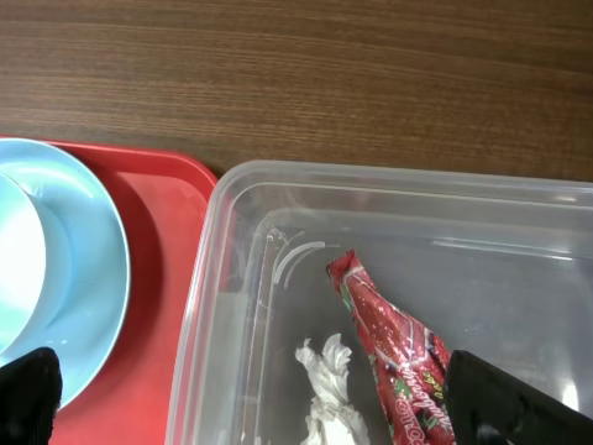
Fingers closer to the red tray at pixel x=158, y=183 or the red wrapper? the red wrapper
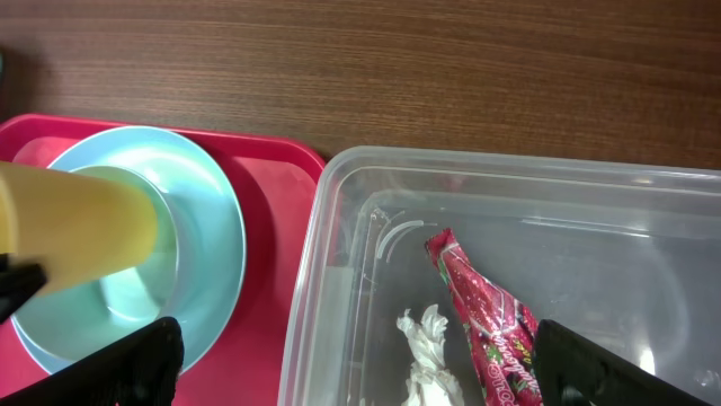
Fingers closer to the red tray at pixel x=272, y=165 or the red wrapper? the red wrapper
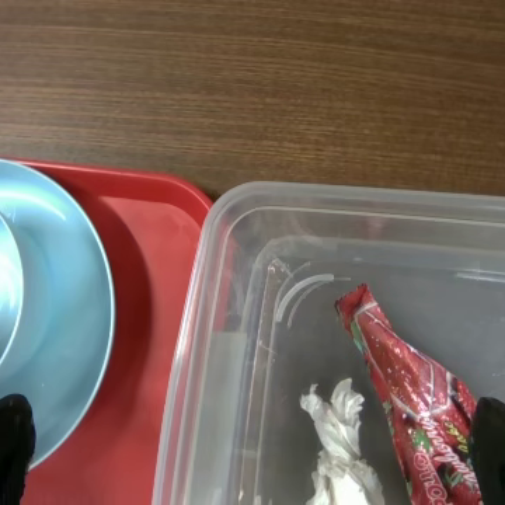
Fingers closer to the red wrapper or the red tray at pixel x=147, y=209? the red wrapper
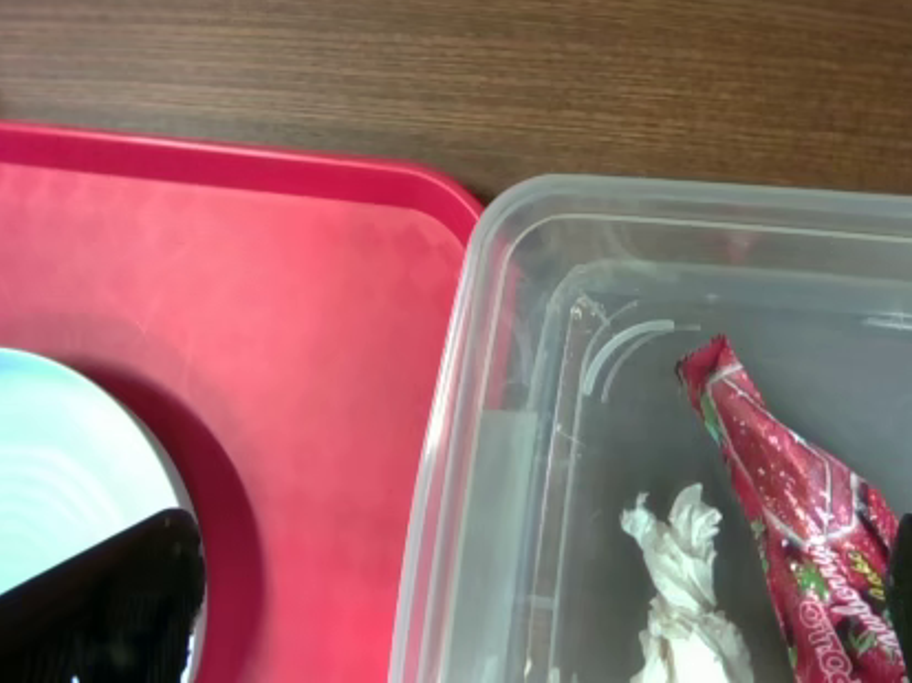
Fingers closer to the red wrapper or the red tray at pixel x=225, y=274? the red wrapper
